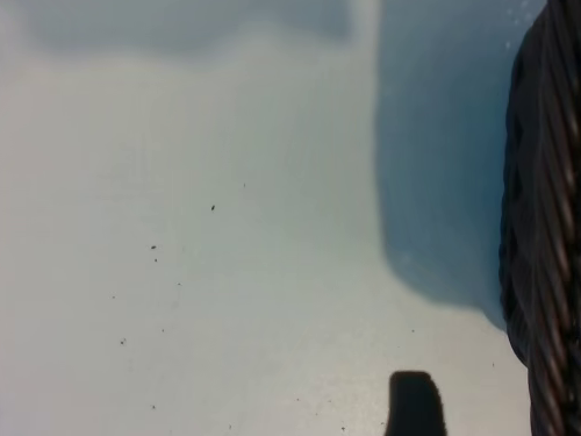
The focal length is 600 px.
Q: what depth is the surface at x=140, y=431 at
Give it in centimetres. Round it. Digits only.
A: 17
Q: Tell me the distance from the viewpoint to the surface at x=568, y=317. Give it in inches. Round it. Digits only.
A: 5
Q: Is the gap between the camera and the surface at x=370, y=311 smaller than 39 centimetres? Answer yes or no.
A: Yes.
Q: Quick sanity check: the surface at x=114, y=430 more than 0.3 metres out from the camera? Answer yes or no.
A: No.
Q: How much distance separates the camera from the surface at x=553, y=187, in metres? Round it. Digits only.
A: 0.11
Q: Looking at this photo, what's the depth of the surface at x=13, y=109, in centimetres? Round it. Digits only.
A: 15
